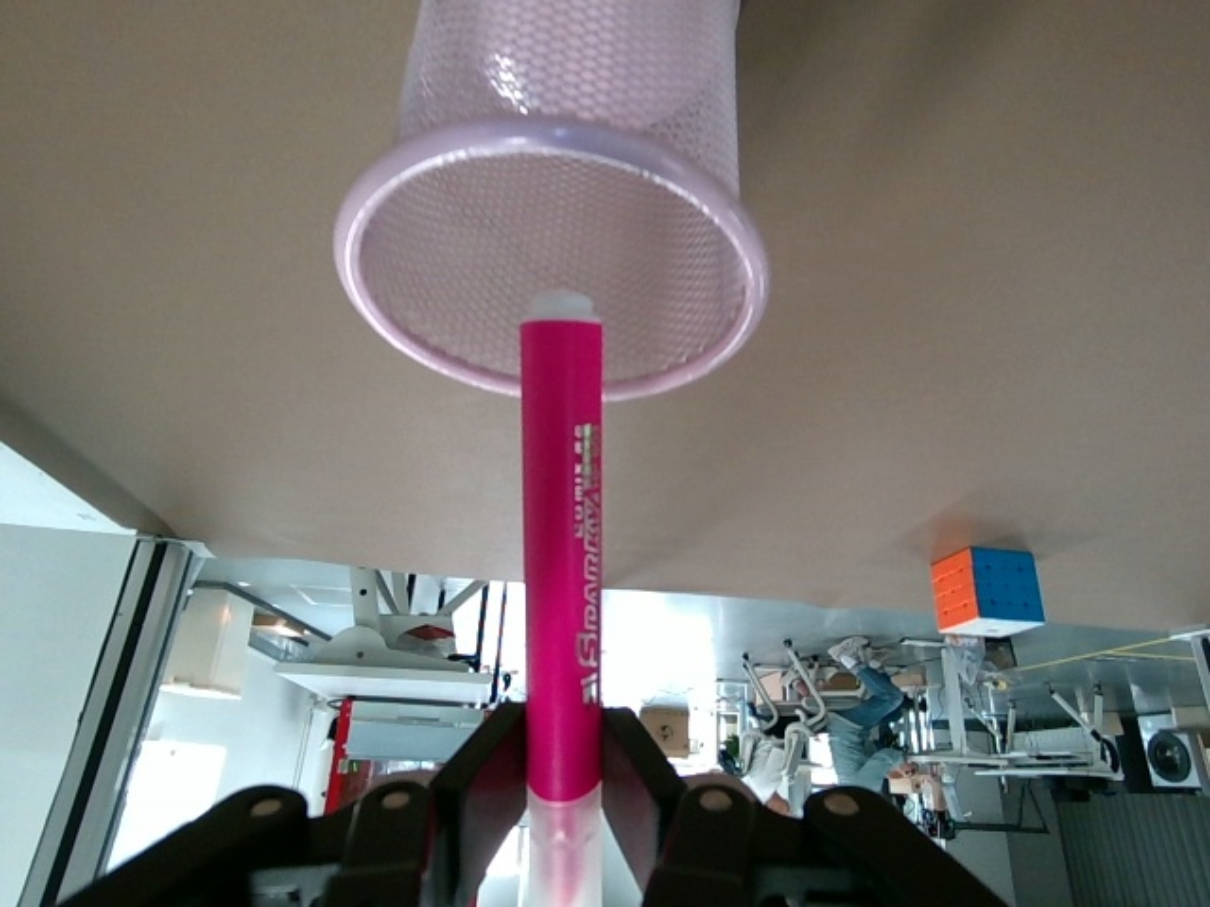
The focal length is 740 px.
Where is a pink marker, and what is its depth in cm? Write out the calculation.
Position in the image: (562, 528)
Edges: (526, 598), (600, 598)
Apparent size = 600 − 526 = 74 px
True size ≈ 1.4 cm
Depth = focal length × true size / apparent size = 740 × 1.4 / 74 = 14.0 cm
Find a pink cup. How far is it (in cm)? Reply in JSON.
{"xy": [380, 188], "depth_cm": 12.6}
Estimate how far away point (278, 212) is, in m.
0.271
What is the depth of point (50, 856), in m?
0.611
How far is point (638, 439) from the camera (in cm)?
43.5
